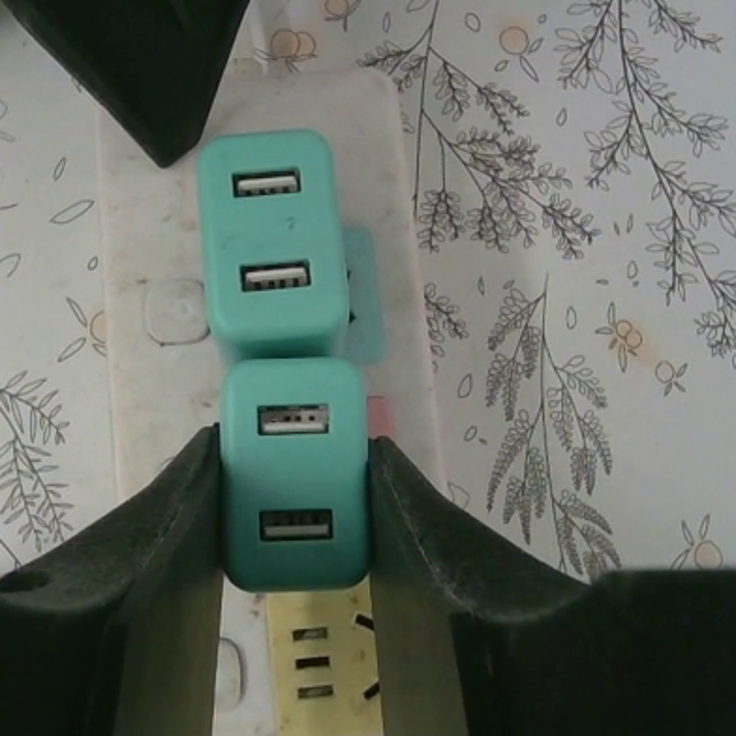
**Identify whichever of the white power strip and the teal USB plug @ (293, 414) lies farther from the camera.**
the white power strip

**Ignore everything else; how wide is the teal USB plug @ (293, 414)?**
about 2.4 centimeters

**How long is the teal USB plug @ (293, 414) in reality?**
about 3.9 centimeters

